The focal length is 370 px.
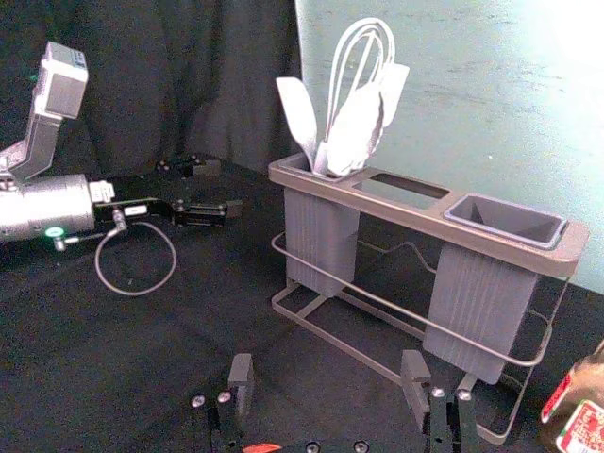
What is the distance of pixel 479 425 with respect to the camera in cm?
28.1

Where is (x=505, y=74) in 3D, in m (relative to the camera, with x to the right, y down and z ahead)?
(0.371, -0.279, 0.670)

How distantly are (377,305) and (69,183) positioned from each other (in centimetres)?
33.7

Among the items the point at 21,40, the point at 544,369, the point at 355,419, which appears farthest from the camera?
the point at 21,40

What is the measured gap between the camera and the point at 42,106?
0.278 metres

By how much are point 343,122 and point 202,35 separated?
0.698 metres

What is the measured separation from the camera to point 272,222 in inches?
22.72

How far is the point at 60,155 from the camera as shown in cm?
71.2

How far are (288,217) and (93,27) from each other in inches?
24.22

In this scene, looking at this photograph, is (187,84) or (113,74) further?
(187,84)

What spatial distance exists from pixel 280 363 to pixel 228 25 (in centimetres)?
79.2

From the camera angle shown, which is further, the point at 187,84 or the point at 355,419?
the point at 187,84

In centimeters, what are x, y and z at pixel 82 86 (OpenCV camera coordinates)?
(-16.5, -10.6, 27.7)

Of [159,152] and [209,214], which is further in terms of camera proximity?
[159,152]

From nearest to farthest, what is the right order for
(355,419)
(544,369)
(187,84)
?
1. (355,419)
2. (544,369)
3. (187,84)

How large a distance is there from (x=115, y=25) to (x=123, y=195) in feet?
1.648

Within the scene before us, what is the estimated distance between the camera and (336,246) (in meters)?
0.329

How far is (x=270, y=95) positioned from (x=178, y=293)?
64.9 cm

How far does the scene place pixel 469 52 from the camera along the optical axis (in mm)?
695

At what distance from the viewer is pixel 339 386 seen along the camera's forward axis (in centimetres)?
32.0

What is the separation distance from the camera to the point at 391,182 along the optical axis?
317mm

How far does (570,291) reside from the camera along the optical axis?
1.425 feet

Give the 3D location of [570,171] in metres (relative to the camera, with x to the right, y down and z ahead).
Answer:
(0.482, -0.101, 0.659)
